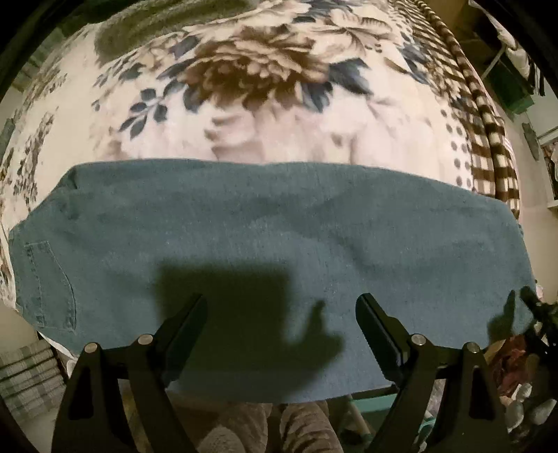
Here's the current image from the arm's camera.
Operator: How far back from the lens is the floral blanket near (243, 69)? Measure in centimetres.
Robot: It's about 16.4 cm away.
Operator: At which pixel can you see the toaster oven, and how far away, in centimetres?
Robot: The camera can't see the toaster oven from here.
